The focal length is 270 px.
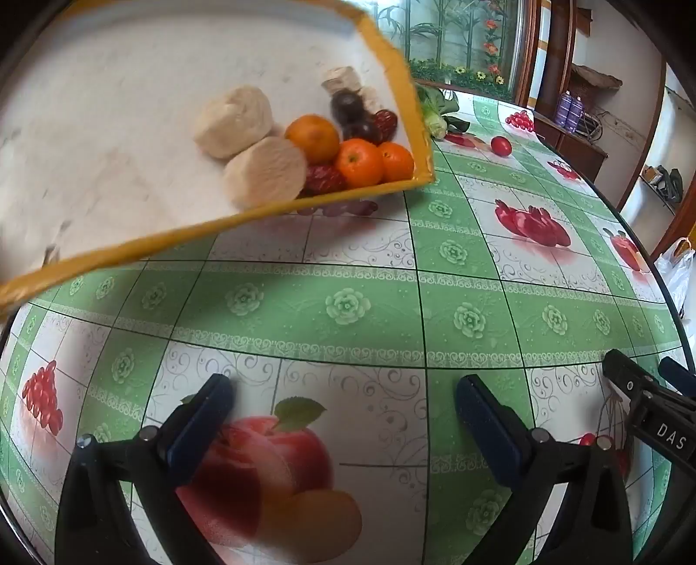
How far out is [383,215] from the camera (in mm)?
184

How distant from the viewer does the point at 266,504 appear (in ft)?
0.263

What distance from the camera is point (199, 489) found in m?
0.080

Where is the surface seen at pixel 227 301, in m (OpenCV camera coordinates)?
(-0.065, 0.001, 0.139)

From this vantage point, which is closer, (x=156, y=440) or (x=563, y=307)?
(x=156, y=440)

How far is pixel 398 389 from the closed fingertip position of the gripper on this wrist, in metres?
0.031

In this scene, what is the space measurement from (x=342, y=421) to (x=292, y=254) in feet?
0.333

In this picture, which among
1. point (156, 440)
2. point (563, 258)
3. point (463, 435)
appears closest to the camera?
point (156, 440)

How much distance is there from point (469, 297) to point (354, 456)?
0.105 m

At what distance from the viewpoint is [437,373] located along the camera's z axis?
11.5 cm

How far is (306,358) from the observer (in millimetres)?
120

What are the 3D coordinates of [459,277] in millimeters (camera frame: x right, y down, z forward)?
(70, -14, 151)

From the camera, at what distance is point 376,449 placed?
0.313 feet

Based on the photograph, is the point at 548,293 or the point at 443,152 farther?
the point at 443,152

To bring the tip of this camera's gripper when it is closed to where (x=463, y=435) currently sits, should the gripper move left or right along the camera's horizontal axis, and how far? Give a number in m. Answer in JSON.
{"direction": "right", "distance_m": 0.052}

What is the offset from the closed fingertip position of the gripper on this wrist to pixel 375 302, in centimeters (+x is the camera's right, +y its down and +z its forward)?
(1.7, -3.3, 0.9)

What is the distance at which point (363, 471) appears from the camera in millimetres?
90

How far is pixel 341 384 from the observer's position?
0.370 feet

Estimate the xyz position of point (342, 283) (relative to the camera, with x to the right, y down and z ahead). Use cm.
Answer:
(-0.1, -0.9, 14.7)

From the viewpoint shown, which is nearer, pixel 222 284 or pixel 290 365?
pixel 290 365

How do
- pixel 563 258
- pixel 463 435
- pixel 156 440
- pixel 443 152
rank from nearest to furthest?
pixel 156 440 → pixel 463 435 → pixel 563 258 → pixel 443 152

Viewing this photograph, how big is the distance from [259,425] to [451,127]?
0.462 metres

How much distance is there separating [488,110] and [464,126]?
0.671 feet

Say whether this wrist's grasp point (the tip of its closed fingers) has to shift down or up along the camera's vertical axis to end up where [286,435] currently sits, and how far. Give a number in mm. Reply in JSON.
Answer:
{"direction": "down", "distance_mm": 21}

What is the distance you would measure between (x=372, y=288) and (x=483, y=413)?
8.7cm

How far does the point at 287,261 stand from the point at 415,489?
138mm

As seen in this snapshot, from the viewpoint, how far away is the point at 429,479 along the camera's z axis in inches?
3.40
